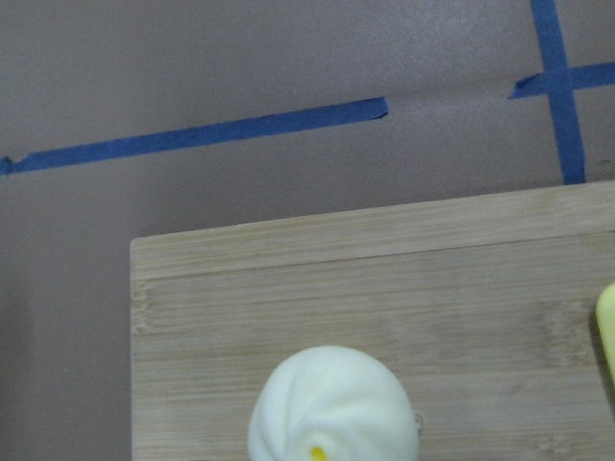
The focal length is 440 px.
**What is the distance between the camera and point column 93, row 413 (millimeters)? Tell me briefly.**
Depth: 201 millimetres.

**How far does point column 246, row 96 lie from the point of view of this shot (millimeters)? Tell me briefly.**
About 212 millimetres.

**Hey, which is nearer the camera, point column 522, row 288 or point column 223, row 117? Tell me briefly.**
Point column 522, row 288 is in front.

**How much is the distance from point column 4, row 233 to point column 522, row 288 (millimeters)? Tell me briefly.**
About 241 millimetres.

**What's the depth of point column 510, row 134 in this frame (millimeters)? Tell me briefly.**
187 millimetres from the camera.

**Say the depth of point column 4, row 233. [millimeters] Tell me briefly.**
Maybe 224 millimetres.

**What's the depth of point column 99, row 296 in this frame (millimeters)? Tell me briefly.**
It's about 209 millimetres away.

